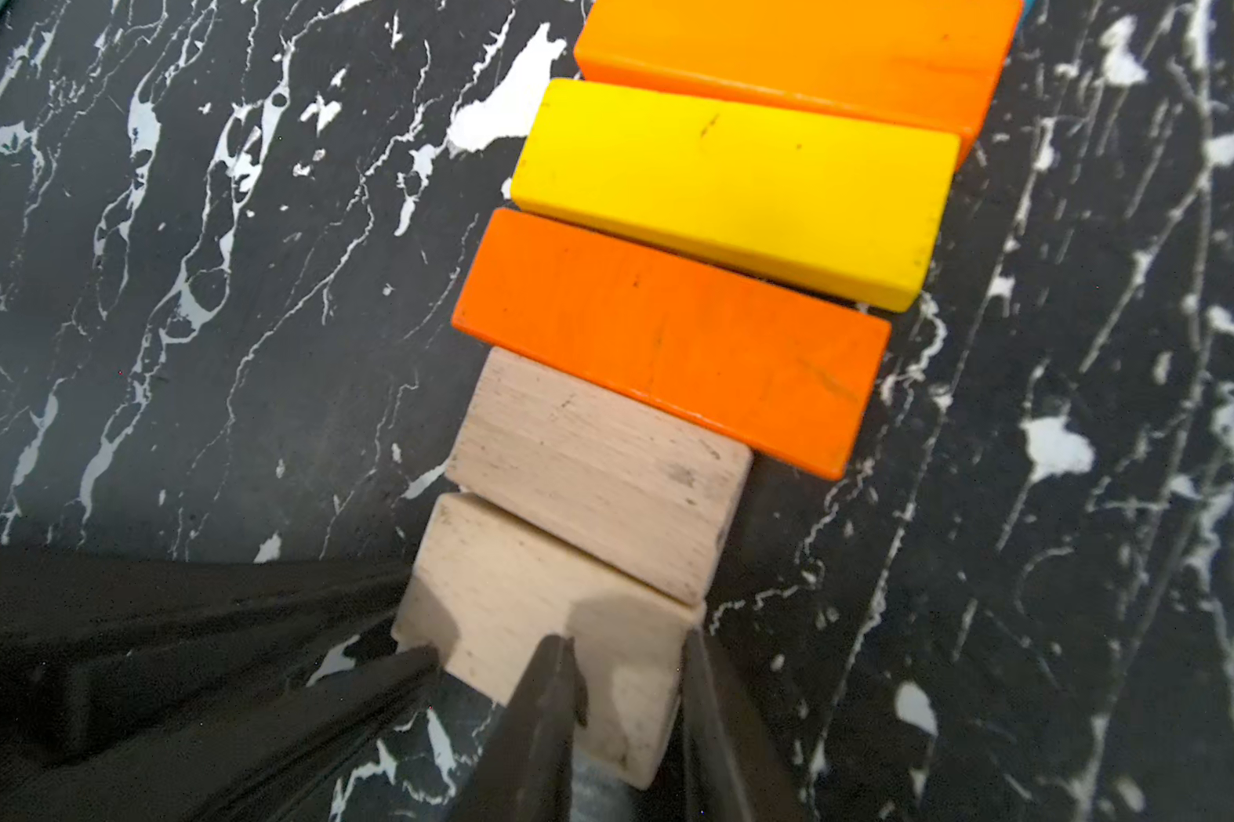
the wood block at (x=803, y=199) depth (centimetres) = 10
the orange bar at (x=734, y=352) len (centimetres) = 9
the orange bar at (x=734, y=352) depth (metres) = 0.10
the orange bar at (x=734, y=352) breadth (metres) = 0.03
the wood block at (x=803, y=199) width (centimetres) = 3
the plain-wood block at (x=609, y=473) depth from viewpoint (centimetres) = 10
